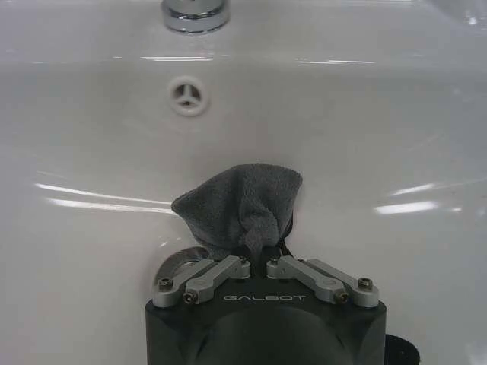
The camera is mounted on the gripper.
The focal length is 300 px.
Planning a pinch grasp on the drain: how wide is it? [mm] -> Width-wise, the drain comes in at 28 millimeters.
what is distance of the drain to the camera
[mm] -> The range from the camera to the drain is 210 millimeters.
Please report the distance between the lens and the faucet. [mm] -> The range from the camera to the faucet is 209 millimeters.
